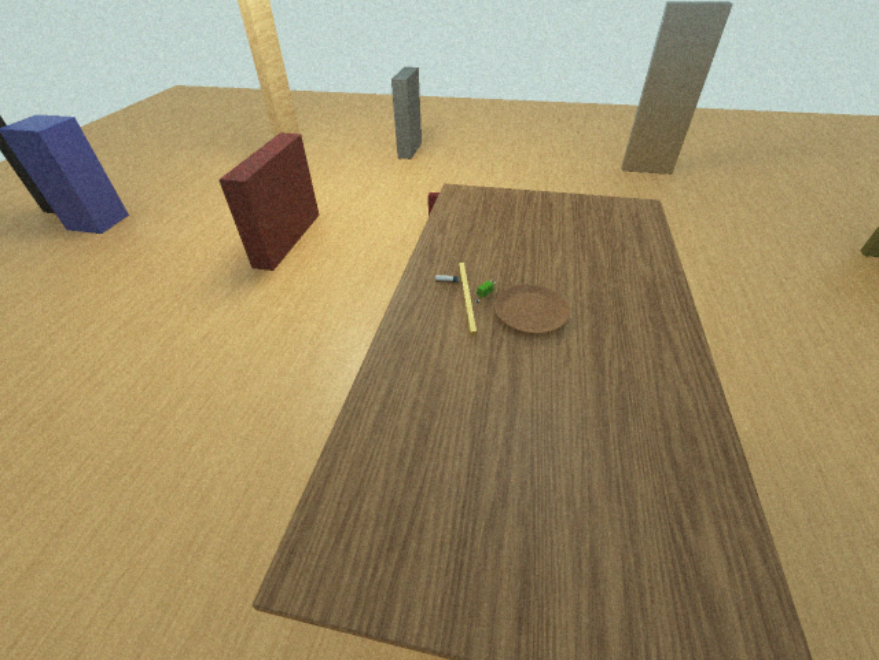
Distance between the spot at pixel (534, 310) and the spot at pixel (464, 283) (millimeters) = 205
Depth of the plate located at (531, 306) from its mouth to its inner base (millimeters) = 11
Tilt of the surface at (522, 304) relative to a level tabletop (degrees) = 0
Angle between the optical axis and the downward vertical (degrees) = 47
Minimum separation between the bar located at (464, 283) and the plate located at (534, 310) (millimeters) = 59
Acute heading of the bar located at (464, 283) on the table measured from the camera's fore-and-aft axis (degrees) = 3
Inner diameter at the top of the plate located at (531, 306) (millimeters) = 190
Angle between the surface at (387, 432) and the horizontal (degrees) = 0
